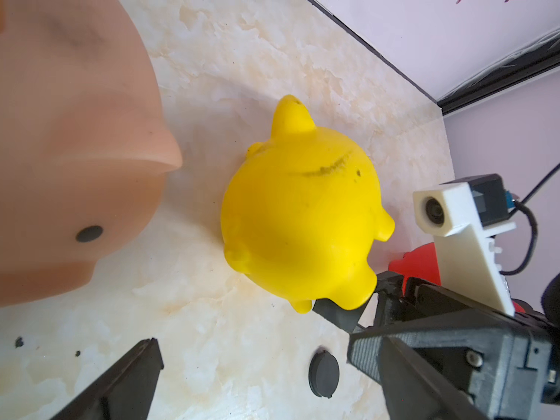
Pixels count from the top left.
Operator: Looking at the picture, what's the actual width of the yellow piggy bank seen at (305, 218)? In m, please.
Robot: 0.084 m
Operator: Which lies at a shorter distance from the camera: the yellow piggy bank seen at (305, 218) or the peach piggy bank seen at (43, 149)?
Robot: the peach piggy bank
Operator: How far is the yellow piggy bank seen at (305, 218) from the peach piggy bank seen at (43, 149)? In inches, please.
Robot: 3.9 in
